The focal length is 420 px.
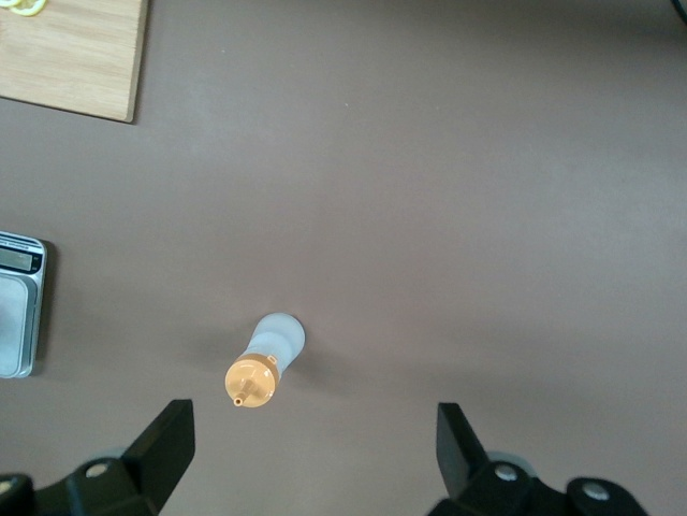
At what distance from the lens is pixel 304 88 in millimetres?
541

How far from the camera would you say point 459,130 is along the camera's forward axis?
54.1 centimetres

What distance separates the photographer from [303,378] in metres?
0.59

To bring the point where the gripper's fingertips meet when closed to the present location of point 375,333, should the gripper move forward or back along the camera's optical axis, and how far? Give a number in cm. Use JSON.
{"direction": "forward", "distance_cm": 41.8}

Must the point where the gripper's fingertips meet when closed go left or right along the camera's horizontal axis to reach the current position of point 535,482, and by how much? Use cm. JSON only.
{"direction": "right", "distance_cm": 5.8}

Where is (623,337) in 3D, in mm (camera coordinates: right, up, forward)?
(383, -107, 569)

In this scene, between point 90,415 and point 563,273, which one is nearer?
point 563,273

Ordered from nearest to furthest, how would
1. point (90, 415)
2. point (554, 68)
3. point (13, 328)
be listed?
point (554, 68) → point (13, 328) → point (90, 415)

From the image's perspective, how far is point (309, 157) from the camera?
1.814ft

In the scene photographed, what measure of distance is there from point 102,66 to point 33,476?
2.013ft

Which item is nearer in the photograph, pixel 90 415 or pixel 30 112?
pixel 30 112

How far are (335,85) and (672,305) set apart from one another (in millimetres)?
543

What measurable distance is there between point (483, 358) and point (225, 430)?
389 millimetres

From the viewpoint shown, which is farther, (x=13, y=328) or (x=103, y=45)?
(x=13, y=328)

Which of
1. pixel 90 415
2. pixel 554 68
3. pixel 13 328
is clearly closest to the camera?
pixel 554 68

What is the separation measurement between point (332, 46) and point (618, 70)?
0.37 metres

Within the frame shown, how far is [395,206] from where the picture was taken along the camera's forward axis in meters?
0.56

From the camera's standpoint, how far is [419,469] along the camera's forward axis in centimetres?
60.7

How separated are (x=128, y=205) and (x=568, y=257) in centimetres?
60.5

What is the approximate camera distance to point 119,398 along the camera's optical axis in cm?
61.0

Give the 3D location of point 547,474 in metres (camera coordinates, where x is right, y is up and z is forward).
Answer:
(0.294, -0.313, 0.600)

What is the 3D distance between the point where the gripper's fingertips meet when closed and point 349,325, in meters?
0.42

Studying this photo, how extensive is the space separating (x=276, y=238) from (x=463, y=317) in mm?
280

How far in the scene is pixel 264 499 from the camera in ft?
2.05

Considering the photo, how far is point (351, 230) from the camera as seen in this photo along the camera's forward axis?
1.850 ft

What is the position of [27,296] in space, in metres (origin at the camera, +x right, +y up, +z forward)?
(-0.432, -0.049, 0.557)

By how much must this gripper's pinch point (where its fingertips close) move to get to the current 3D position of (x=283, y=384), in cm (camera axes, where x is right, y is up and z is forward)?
(-7.9, -11.9, 43.4)
